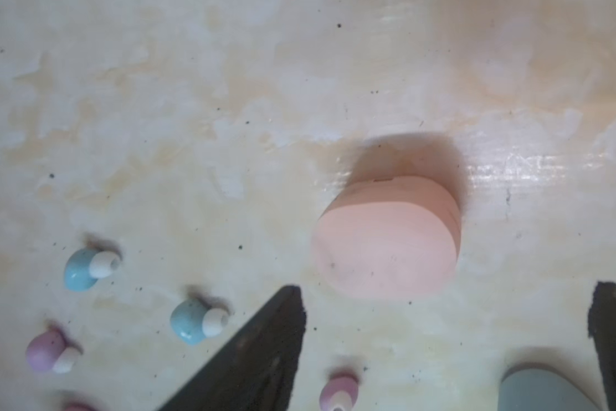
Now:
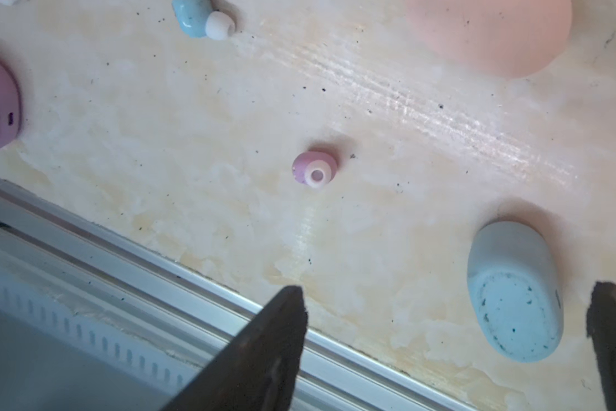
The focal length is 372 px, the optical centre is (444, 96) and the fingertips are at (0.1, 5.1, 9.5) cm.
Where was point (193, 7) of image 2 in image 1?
[187, 323]
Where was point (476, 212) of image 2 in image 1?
[488, 371]
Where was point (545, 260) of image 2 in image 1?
[564, 400]
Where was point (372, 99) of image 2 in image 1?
[355, 320]
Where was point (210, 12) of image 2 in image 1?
[203, 314]
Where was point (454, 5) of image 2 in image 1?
[356, 266]
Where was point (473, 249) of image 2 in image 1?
[500, 407]
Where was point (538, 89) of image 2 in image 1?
[476, 258]
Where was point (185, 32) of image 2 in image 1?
[189, 341]
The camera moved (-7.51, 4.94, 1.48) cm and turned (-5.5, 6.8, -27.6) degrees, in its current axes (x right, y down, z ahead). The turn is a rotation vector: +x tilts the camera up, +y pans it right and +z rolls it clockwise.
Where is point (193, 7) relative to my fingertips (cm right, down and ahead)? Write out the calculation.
Same point in image 1: (187, 323)
Lens distortion: small
Corrected for the turn = (187, 323) rotated by (5.5, -6.8, 27.6) degrees = (52, 137)
Disparity in x = 52 - 193 = -141 px
Pixels from centre = 52 - 444 = -392 px
Depth = (focal length × move right - pixels from centre × move ahead) / disparity = (372 × (-7.51) - (-392) × 1.48) / (-141) = (-2793.72 - (-580.16)) / (-141) = -2213.56 / (-141) = 15.7 cm
Right of the camera ≈ -10.6 cm
Down from the camera ≈ -3.5 cm
From the fingertips = (right, down, depth) - fingertips = (-10.6, -3.5, 15.7) - (0.1, 5.1, 9.5) = (-10.7, -8.6, 6.2) cm
Is that point where the fingertips would close? no
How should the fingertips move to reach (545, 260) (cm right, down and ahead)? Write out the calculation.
Same point in image 1: (564, 400)
Lens distortion: small
Corrected for the turn = (564, 400) rotated by (5.5, -6.8, 27.6) degrees = (379, 352)
Disparity in x = 379 - 545 = -166 px
Pixels from centre = 379 - 444 = -65 px
Depth = (focal length × move right - pixels from centre × move ahead) / disparity = (372 × (-7.51) - (-65) × 1.48) / (-166) = (-2793.72 - (-96.2)) / (-166) = -2697.52 / (-166) = 16.3 cm
Right of the camera ≈ 4.4 cm
Down from the camera ≈ 6.7 cm
From the fingertips = (right, down, depth) - fingertips = (4.4, 6.7, 16.3) - (0.1, 5.1, 9.5) = (4.3, 1.6, 6.8) cm
Is that point where the fingertips would close? no
